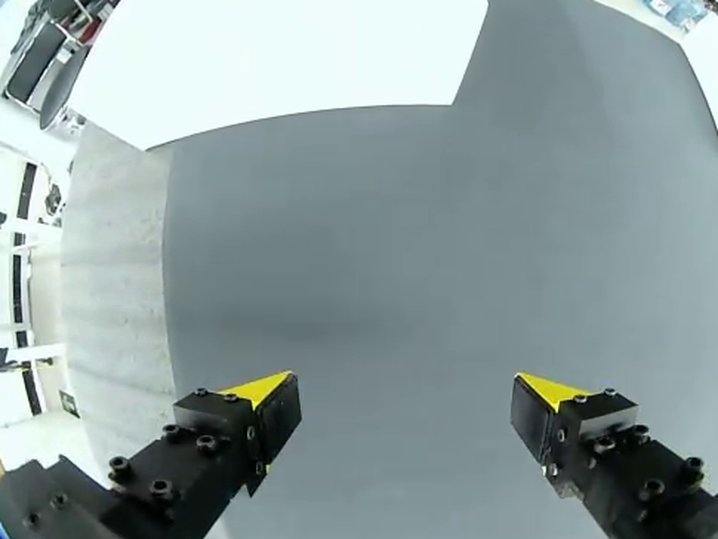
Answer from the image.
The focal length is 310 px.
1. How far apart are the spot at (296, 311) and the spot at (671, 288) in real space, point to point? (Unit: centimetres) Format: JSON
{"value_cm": 44.6}
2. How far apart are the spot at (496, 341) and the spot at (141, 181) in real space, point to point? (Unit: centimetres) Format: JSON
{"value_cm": 44.2}
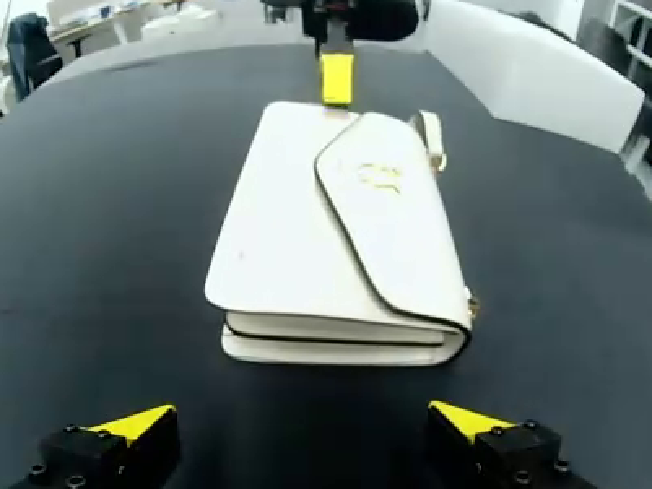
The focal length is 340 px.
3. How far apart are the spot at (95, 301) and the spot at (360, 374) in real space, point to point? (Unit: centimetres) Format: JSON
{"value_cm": 18.9}
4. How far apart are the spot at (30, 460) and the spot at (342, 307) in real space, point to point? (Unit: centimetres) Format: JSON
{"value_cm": 21.5}
